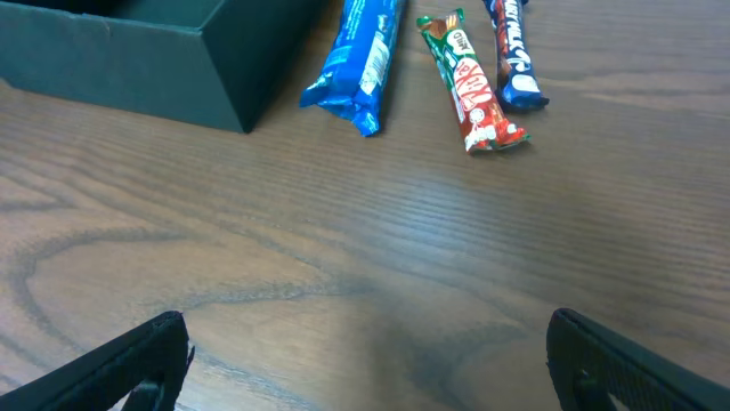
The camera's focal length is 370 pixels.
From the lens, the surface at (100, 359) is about 0.069 m away.
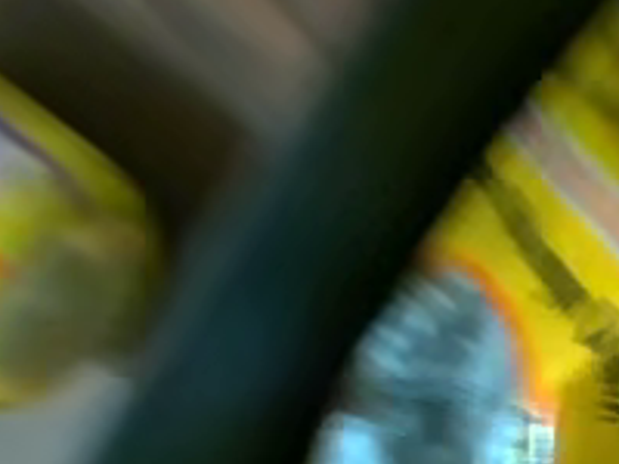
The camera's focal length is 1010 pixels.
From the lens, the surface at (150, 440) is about 0.128 m away.
